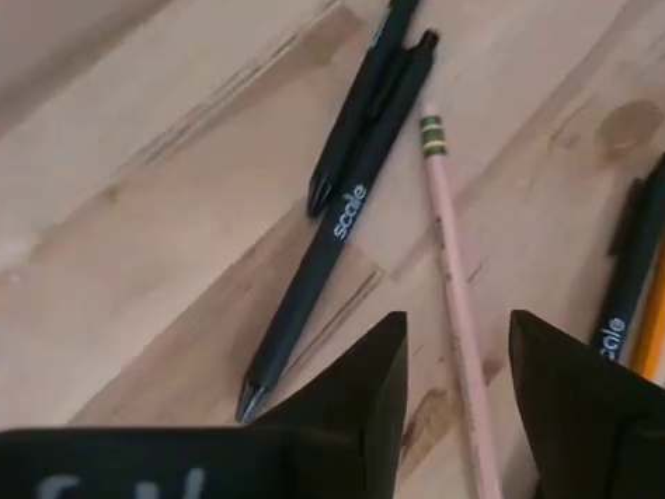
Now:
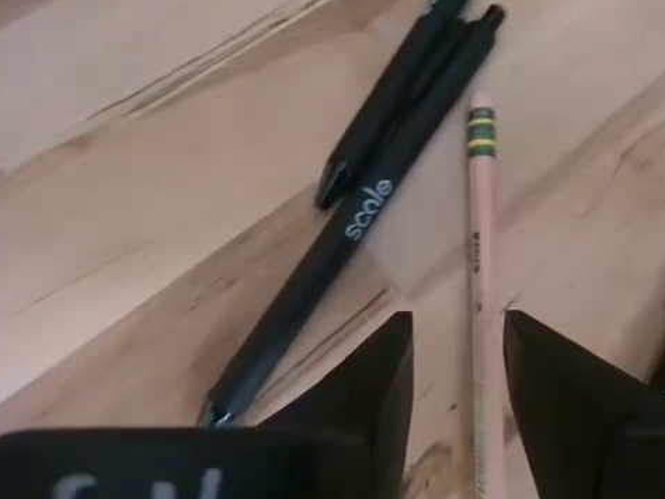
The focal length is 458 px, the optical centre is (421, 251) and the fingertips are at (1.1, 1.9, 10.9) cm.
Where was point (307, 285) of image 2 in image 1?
[310, 279]
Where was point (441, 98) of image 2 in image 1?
[395, 114]
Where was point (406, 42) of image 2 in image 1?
[360, 72]
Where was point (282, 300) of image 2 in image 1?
[292, 294]
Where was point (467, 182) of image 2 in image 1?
[427, 178]
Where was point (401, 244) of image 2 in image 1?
[381, 235]
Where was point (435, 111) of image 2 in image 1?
[392, 125]
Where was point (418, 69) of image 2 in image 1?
[374, 93]
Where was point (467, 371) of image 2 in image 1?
[448, 329]
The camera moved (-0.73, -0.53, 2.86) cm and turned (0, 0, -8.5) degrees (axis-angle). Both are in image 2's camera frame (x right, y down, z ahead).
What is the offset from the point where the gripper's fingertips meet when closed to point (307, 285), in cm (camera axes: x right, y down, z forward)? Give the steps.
In image 1: (310, 279)
Lens distortion: small
Without the rotation = (310, 279) rotated by (0, 0, 8.5) degrees = (307, 262)
Disparity in y = 262 - 285 = -23 px
Pixels from centre = 262 - 251 = 11 px
Depth = (focal length * move down - pixels from centre * move ahead) / disparity = (458 * (-0.53) - 11 * 2.86) / (-23) = (-242.74 - 31.46) / (-23) = -274.2 / (-23) = 11.9 cm
Right of the camera = (x - centre x) * depth / focal length = (307 - 421) * 11.9 / 458 = -3.0 cm
Down from the camera = (y - centre y) * depth / focal length = (285 - 251) * 11.9 / 458 = 0.9 cm
Offset = (right, down, depth) - fingertips = (-3.0, 0.9, 11.9) - (1.1, 1.9, 10.9) = (-4.1, -1.0, 1.0) cm
Between the fingers? maybe
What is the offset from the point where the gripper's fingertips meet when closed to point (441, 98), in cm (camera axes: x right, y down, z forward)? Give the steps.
In image 1: (395, 114)
Lens distortion: small
Without the rotation = (395, 114) rotated by (0, 0, 8.5) degrees = (416, 112)
Disparity in x = 416 - 441 = -25 px
Pixels from centre = 416 - 421 = -5 px
Depth = (focal length * move right - pixels from centre * move ahead) / disparity = (458 * (-0.73) - (-5) * 2.86) / (-25) = (-334.34 - (-14.3)) / (-25) = -320.04 / (-25) = 12.8 cm
Right of the camera = (x - centre x) * depth / focal length = (441 - 421) * 12.8 / 458 = 0.6 cm
Down from the camera = (y - centre y) * depth / focal length = (98 - 251) * 12.8 / 458 = -4.3 cm
Offset = (right, down, depth) - fingertips = (0.6, -4.3, 12.8) - (1.1, 1.9, 10.9) = (-0.5, -6.2, 1.9) cm
Between the fingers? no
